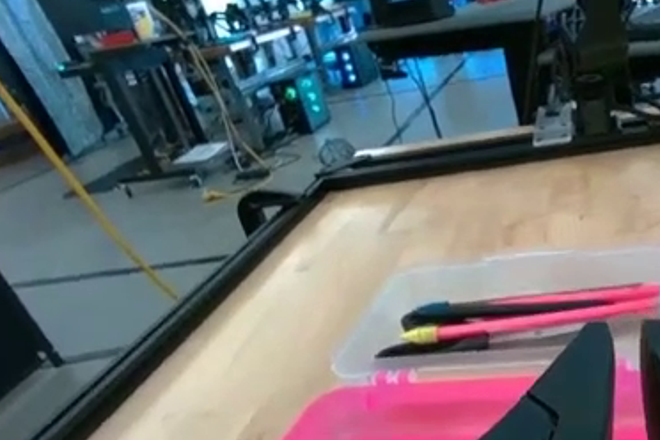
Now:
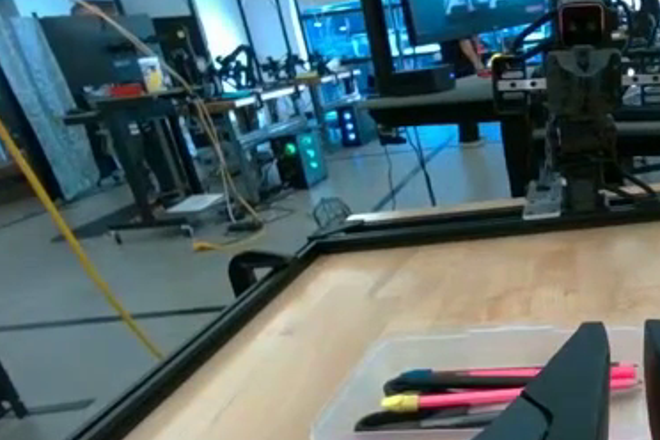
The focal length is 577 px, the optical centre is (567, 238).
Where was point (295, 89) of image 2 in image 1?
[290, 30]
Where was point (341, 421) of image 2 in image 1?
[362, 350]
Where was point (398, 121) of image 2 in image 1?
[398, 53]
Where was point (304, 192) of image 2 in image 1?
[308, 137]
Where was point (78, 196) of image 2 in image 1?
[85, 151]
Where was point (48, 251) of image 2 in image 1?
[62, 207]
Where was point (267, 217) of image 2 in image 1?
[273, 163]
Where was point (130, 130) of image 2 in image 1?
[127, 81]
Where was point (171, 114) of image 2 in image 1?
[166, 62]
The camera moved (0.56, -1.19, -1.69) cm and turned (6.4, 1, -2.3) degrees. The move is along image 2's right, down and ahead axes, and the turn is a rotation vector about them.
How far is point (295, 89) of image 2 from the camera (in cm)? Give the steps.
In image 1: (290, 30)
Lens distortion: small
Without the rotation = (290, 30) rotated by (-6.4, -1, 2.3) degrees = (294, 88)
Parallax in x = 294 - 295 = -1 px, too small to triangulate
Depth ~ 452.4 cm
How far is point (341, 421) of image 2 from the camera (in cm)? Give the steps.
In image 1: (362, 350)
Lens distortion: small
Without the rotation = (362, 350) rotated by (-6.4, -1, 2.3) degrees = (339, 411)
Parallax in y = 411 - 421 = -10 px
Pixels from centre = 411 - 238 = 173 px
Depth = (focal length * move down - pixels from centre * move ahead) / parallax = (577 * (-1.19) - 173 * (-1.69)) / (-10) = (-686.63 - (-292.37)) / (-10) = -394.26 / (-10) = 39.4 cm
